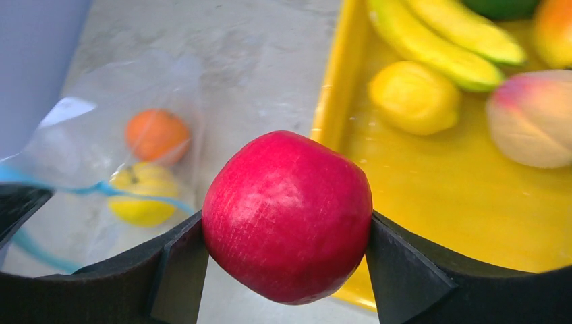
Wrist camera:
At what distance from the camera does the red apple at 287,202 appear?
10.3 cm
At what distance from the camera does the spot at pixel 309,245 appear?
10.2 cm
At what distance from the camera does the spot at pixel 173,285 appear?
9.5 cm
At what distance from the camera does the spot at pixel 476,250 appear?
27.4 cm
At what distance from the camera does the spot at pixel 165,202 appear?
34.2 cm
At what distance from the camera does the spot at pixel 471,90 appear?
26.7 cm
